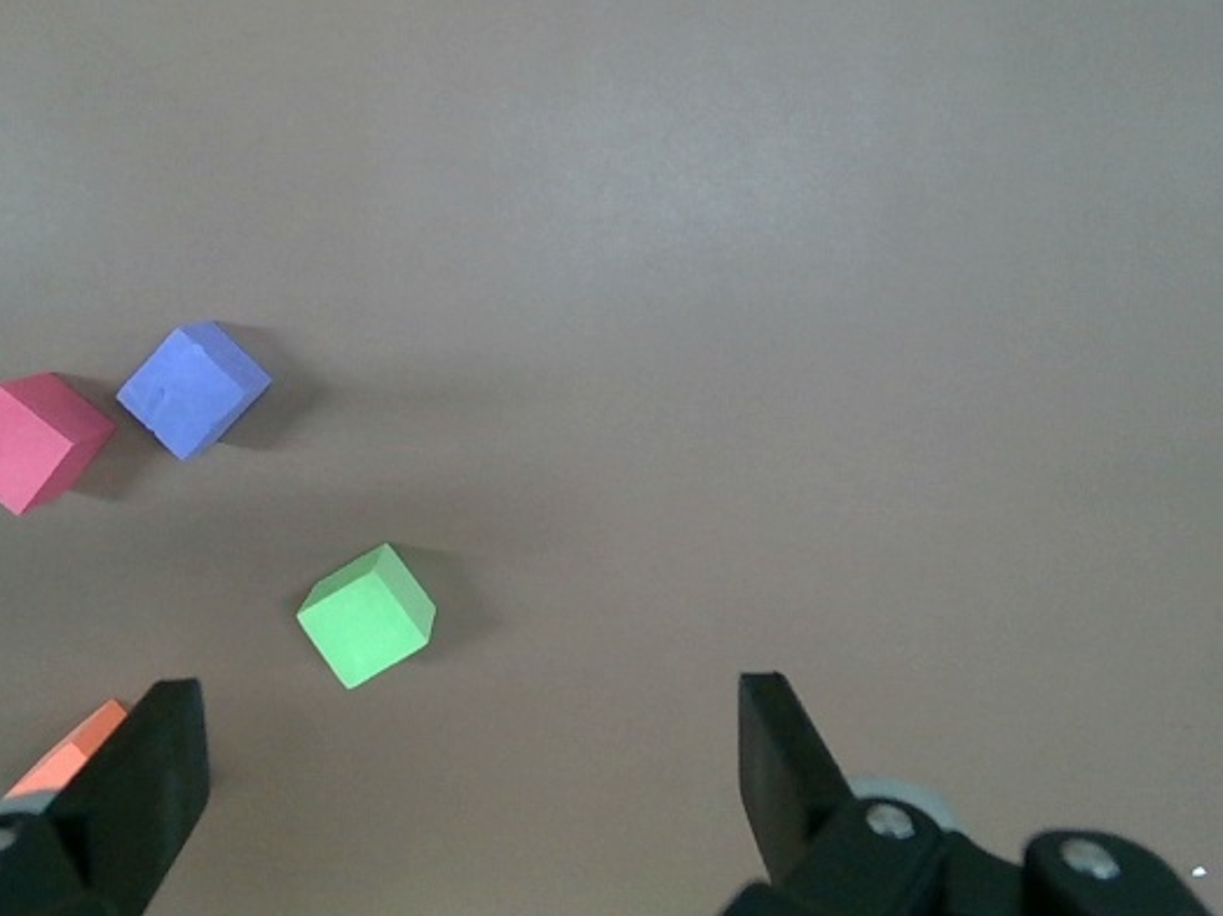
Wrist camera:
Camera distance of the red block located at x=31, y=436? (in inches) I'd say 21.5 inches.
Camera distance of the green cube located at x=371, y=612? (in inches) I'd say 22.3 inches.
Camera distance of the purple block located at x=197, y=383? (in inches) I'd say 21.7 inches.
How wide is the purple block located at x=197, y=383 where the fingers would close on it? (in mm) Approximately 73 millimetres.
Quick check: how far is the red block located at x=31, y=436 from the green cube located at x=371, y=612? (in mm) Looks like 233 millimetres.
